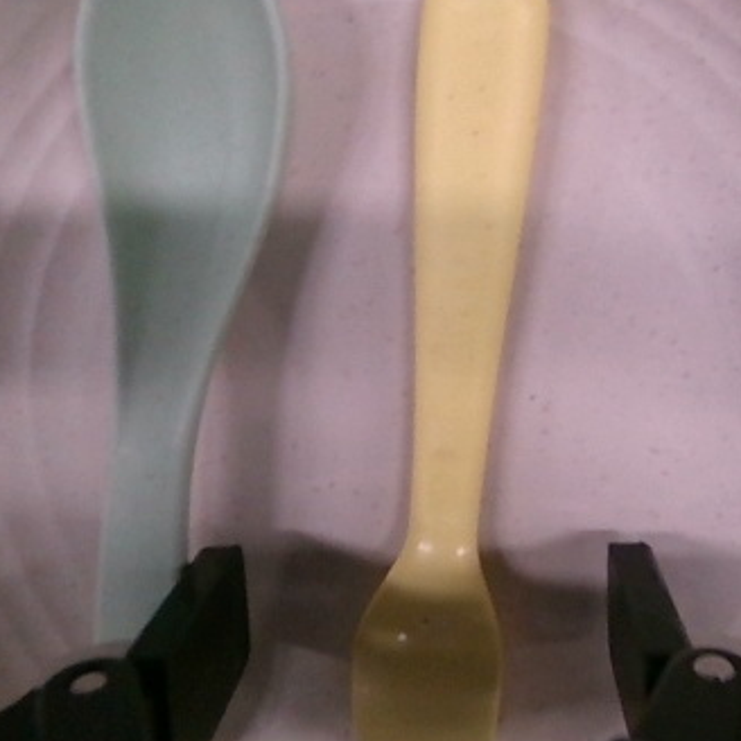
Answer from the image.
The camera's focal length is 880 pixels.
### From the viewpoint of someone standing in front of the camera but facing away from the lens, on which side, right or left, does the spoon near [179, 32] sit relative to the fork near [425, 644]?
left

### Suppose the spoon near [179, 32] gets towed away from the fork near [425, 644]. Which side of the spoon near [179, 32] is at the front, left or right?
left

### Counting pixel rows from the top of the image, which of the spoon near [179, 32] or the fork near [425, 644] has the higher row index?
the fork

